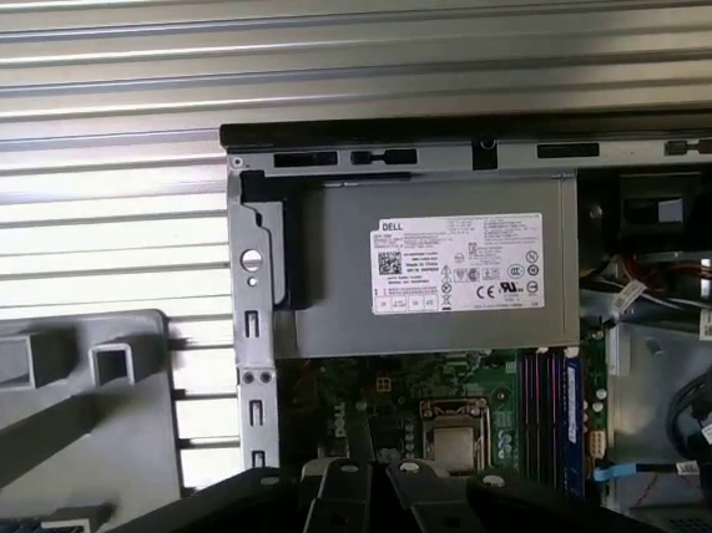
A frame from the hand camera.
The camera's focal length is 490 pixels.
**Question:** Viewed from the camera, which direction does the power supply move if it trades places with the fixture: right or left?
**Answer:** Left.

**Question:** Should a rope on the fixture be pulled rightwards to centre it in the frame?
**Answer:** Yes.

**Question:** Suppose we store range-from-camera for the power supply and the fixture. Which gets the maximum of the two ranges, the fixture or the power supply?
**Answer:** The fixture.

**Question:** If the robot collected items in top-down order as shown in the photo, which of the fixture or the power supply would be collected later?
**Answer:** The fixture.

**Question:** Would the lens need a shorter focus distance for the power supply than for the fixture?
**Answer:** Yes.

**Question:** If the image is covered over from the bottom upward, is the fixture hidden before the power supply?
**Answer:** Yes.

